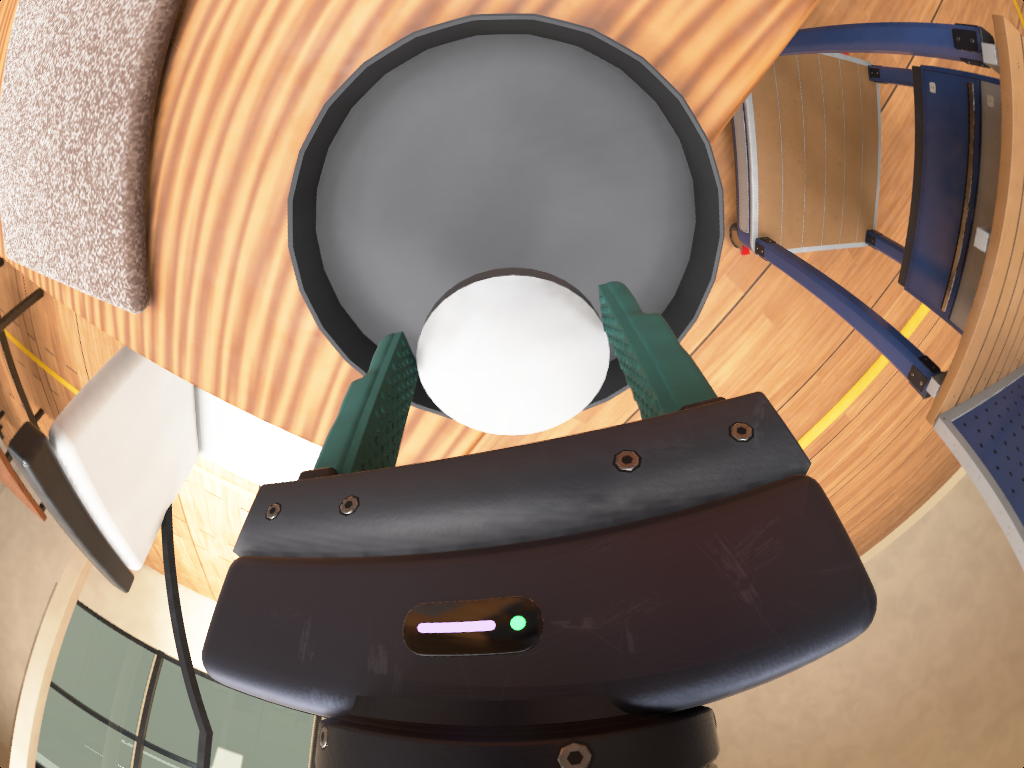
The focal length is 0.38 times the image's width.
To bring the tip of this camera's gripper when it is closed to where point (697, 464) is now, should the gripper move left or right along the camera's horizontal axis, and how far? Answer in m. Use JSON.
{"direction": "right", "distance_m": 0.032}

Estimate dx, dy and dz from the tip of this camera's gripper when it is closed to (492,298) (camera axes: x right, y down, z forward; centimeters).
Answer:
(-0.4, -0.9, -1.2)

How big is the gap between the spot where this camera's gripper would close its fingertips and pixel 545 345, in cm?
1.8

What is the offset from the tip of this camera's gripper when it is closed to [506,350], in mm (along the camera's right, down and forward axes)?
(1, 9, 2)

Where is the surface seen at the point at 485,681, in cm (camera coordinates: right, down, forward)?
(-0.3, 3.6, 3.7)

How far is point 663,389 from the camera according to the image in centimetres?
8.8

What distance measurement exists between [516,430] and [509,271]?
77 millimetres

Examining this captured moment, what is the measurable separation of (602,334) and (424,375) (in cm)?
7.5

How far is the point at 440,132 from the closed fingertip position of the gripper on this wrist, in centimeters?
16.6

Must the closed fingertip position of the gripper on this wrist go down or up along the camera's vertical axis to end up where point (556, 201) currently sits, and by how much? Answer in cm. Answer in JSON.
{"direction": "up", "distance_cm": 10.7}

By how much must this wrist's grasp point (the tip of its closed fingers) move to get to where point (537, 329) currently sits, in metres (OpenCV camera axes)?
(0.013, 0.001, -0.004)

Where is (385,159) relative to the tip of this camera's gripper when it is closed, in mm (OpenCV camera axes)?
(-84, -133, 75)

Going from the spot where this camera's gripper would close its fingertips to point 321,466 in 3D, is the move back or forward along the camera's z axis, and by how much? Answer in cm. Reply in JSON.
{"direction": "back", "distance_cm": 5.6}

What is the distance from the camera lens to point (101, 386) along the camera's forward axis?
0.347 metres

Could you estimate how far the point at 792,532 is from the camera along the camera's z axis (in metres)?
0.040

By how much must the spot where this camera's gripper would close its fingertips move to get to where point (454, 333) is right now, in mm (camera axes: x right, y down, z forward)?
(-19, 3, -4)

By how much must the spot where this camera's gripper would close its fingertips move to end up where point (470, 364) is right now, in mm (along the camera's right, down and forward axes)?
(-14, 14, 6)

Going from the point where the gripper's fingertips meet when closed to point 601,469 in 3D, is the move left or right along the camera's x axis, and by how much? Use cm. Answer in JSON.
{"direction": "right", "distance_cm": 1.8}

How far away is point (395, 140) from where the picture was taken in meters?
0.218

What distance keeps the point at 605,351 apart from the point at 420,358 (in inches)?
2.98
